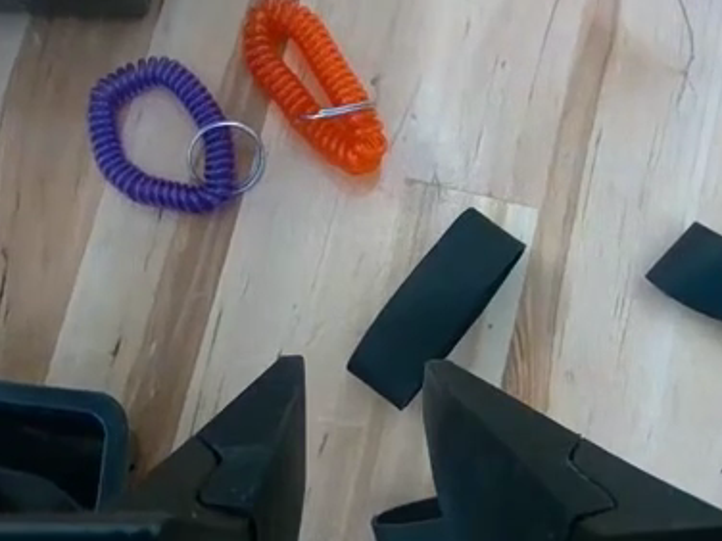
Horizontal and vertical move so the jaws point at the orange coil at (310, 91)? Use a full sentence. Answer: For a straight-on approach to the orange coil at (310, 91), shift the end effector 0.8 centimeters to the left and 4.6 centimeters up.
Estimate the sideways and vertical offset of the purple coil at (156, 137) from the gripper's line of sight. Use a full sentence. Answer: Aiming the tool tip at the purple coil at (156, 137) without moving forward requires 5.7 centimeters to the left and 3.2 centimeters up.
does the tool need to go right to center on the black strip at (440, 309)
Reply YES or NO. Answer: YES
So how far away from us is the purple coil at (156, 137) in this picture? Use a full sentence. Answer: The purple coil at (156, 137) sits 19.7 centimeters from the camera.
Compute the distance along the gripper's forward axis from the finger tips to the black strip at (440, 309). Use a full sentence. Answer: The axial distance from the jaws to the black strip at (440, 309) is 6.4 centimeters.
